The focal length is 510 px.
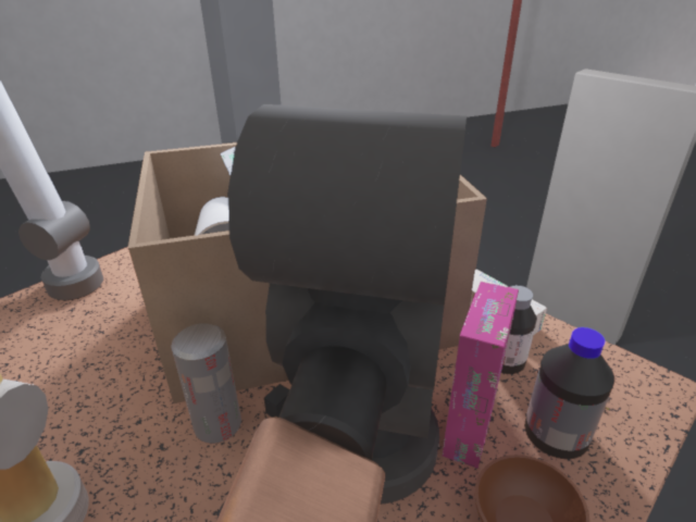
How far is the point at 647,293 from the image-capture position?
2.10m

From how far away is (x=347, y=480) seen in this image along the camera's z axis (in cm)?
26.0

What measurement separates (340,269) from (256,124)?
0.298 ft

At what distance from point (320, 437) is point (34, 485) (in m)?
0.33

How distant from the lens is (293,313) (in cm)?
33.8

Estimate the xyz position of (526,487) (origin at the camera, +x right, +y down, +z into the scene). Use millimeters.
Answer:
(178, 225, 503)

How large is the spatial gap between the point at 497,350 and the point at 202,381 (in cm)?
28.4

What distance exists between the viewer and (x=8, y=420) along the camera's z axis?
0.39 m

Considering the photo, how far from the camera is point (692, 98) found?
4.491 feet

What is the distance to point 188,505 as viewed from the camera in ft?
1.64

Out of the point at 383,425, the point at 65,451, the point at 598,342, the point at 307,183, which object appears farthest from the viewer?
the point at 65,451

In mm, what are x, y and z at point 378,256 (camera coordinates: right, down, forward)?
(16, -2, 258)

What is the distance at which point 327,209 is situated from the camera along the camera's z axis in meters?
0.26

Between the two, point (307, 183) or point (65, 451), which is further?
point (65, 451)

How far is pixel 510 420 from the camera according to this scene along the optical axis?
1.911 ft

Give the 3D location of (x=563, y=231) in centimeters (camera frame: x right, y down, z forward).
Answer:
(76.2, -10.6, 178.7)

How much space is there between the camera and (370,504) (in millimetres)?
257

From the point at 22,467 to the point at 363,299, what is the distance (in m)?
0.34

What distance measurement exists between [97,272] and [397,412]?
22.57 inches

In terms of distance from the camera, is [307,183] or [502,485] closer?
[307,183]

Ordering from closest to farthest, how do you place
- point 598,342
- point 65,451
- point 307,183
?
1. point 307,183
2. point 598,342
3. point 65,451

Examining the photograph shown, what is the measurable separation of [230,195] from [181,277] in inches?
11.11

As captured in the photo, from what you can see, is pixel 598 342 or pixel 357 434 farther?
pixel 598 342
